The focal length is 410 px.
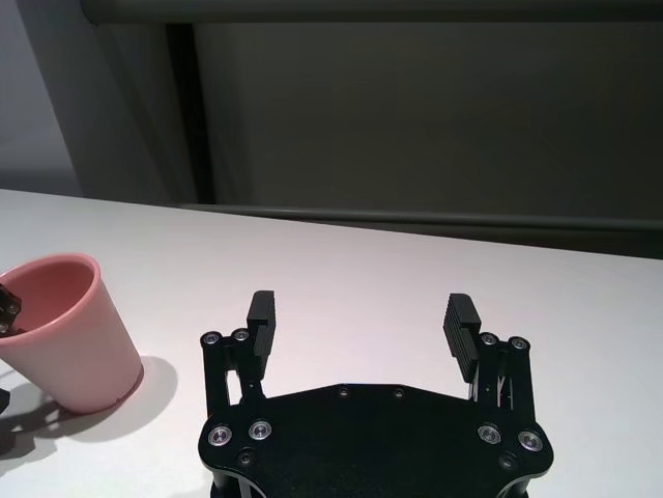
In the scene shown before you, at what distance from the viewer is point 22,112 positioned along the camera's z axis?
55.2 centimetres

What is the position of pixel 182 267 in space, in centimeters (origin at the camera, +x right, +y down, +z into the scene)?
(-14.7, 1.3, 39.6)

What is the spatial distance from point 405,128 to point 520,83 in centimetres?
23.0

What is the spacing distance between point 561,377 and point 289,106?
0.74m

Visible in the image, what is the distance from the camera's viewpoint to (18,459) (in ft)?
0.74

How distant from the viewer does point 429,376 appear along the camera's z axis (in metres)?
0.28

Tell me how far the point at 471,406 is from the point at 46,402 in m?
0.27

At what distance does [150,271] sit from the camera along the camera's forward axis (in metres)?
0.39

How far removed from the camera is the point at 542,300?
35.0 cm

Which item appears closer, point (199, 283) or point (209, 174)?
point (199, 283)

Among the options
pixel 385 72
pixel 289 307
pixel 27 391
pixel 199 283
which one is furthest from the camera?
pixel 385 72

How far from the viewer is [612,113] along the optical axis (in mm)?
781

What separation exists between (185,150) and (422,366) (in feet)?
2.75

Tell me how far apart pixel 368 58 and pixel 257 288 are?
60.1 cm

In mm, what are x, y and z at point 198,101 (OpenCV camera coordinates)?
(-303, -340, 909)

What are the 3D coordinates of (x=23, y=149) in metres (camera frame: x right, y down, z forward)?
(-0.449, -0.150, 0.584)

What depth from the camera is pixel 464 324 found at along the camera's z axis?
157 mm

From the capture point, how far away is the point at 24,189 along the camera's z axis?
24.45 inches

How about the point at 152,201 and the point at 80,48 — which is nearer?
the point at 80,48

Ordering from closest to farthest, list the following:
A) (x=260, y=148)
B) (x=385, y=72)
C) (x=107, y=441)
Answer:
(x=107, y=441) → (x=385, y=72) → (x=260, y=148)

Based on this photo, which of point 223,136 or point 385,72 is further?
point 223,136

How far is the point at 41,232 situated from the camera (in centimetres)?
45.8
